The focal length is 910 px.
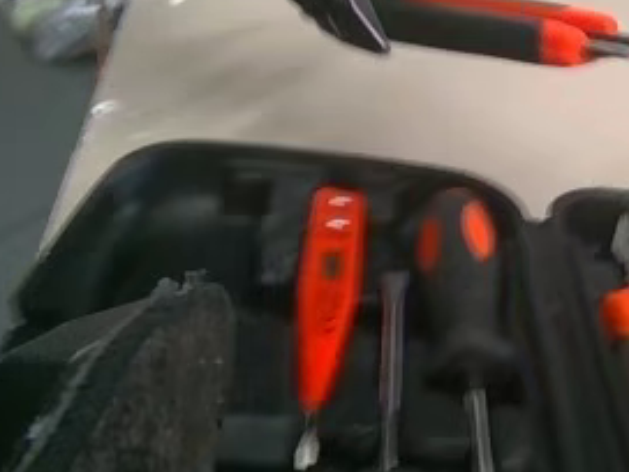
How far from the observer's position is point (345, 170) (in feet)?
1.060

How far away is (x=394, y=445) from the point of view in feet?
0.753

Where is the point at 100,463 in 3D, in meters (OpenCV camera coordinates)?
(-0.015, 0.016, 0.069)

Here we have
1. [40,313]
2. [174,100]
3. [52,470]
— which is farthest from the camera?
[174,100]

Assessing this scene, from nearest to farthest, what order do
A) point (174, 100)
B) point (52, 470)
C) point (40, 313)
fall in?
point (52, 470) < point (40, 313) < point (174, 100)

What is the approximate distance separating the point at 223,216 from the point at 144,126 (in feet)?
0.320

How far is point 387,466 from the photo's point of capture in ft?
0.736

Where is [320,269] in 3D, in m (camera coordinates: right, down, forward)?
(0.002, 0.010, 0.281)

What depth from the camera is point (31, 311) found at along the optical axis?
0.813 ft

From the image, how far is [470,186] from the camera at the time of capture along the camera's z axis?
0.319 m

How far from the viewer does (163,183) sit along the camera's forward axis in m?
0.313

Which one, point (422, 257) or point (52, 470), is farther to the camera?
point (422, 257)

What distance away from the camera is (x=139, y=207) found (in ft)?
0.995

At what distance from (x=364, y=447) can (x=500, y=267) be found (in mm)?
84

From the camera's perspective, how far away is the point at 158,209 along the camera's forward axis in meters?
0.310

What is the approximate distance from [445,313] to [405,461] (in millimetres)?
52

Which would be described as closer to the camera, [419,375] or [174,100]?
[419,375]

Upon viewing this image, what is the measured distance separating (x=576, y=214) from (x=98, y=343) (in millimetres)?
264

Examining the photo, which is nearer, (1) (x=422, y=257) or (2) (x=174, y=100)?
(1) (x=422, y=257)

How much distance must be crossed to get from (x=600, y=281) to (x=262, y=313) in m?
0.108

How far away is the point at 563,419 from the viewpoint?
23.0 cm

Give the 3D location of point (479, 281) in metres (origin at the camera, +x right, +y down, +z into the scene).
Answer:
(0.050, 0.014, 0.273)

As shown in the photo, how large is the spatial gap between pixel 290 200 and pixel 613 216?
11.7 centimetres
